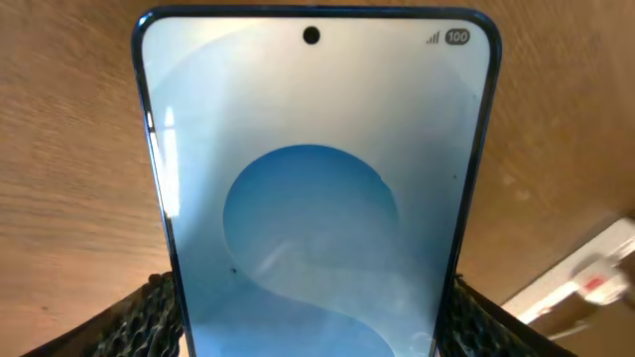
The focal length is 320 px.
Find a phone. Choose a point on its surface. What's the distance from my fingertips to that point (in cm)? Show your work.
Where the fingertips would meet: pixel (315, 293), depth ≈ 9.5 cm
Phone: pixel (316, 104), depth ≈ 7.2 cm
Forward = object depth − fingertip depth = 7.2 − 9.5 = -2.3 cm
Right of the fingertips ≈ 0.0 cm
Down from the fingertips ≈ -5.0 cm
Distance = √(forward² + right² + down²) = √((-2.3)² + 0.0² + (-5.0)²) = 5.5 cm
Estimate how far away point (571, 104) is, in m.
0.242
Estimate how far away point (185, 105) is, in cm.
7.3
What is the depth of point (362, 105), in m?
0.072
